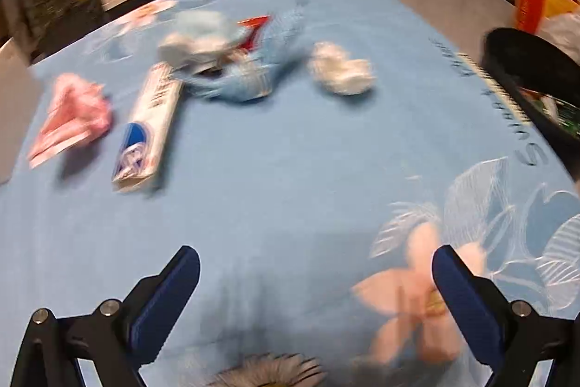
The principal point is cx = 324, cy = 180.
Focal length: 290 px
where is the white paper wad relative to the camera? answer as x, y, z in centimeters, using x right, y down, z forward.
(2.3, -7.9, 22.0)
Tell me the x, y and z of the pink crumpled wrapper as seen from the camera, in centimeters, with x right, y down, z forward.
(-23.9, -5.0, 20.6)
